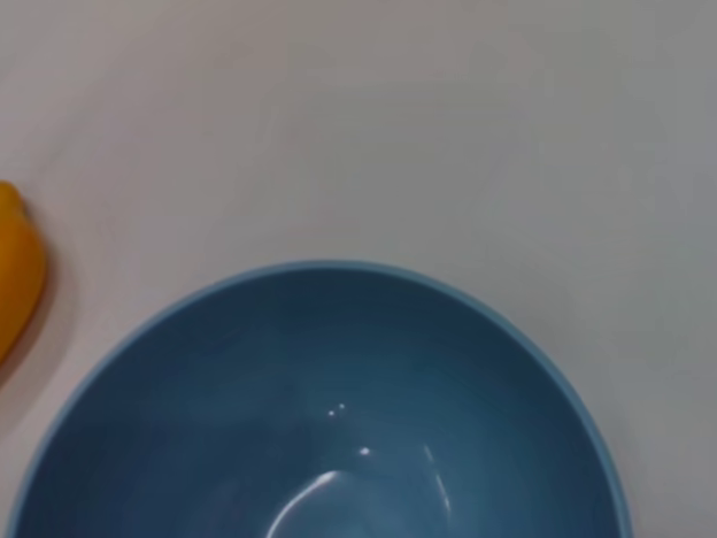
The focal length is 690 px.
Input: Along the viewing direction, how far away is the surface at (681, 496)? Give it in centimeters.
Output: 22.1cm from the camera.
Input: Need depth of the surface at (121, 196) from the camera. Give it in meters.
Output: Around 0.299m.
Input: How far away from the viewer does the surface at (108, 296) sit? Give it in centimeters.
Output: 27.7cm or so.
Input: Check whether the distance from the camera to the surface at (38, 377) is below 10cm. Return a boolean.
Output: false
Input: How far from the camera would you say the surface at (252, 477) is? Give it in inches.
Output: 9.0in, roughly.
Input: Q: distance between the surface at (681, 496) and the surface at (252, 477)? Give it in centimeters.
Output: It's about 13.7cm.
